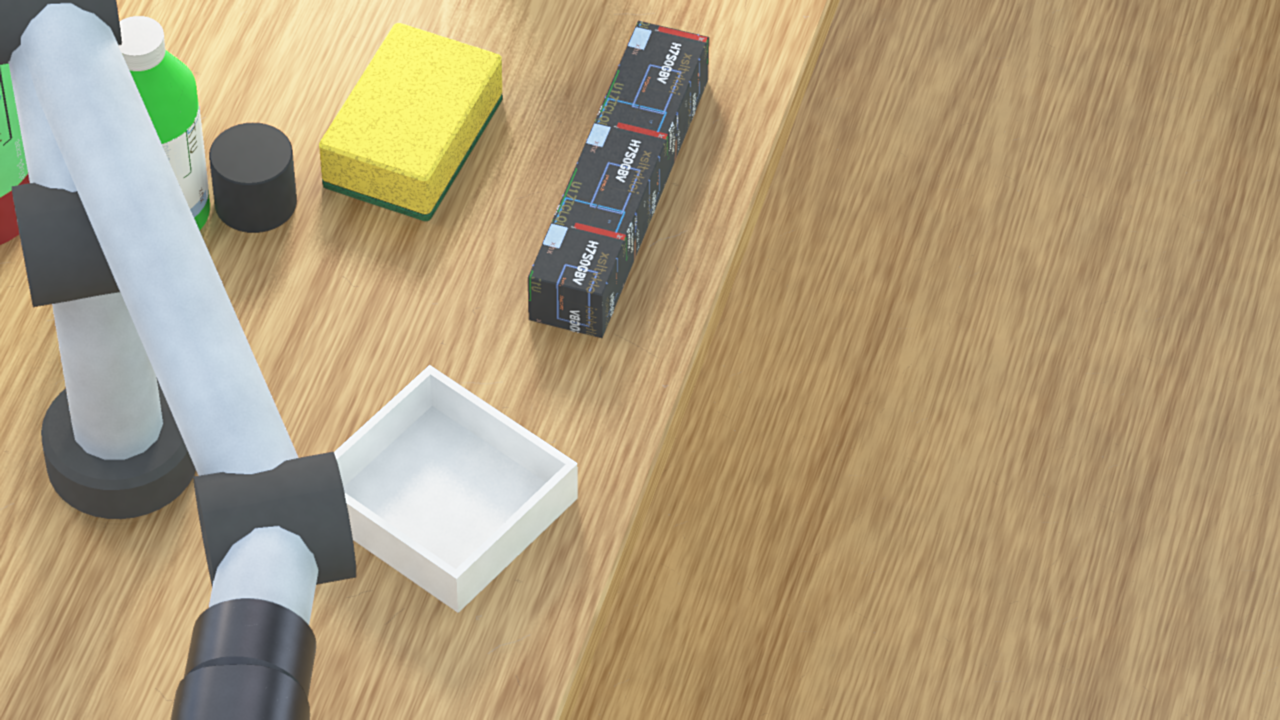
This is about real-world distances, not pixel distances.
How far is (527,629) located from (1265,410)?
1.14m

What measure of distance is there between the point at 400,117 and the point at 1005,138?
1082 millimetres

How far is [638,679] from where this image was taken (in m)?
3.07

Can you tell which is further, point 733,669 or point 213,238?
point 733,669

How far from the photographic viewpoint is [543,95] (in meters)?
2.49

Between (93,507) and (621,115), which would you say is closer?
(93,507)

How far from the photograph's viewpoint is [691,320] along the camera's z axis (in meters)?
2.38

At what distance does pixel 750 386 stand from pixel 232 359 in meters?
1.22

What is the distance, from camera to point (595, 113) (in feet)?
8.14

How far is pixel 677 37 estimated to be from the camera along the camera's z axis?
8.089 ft

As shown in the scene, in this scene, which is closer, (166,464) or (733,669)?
(166,464)

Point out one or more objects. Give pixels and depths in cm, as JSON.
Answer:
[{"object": "box", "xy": [618, 180], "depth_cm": 239.4}, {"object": "sponge", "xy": [411, 122], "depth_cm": 242.3}]

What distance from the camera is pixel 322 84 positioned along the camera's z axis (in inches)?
98.21

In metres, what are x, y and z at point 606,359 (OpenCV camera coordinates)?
(-0.019, 0.000, 2.363)

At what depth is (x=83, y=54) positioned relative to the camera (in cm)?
213.1

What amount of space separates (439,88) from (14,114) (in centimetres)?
25.5

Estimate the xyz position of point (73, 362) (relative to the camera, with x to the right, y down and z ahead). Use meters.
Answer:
(-0.304, 0.001, 2.212)

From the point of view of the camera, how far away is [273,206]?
7.894 feet
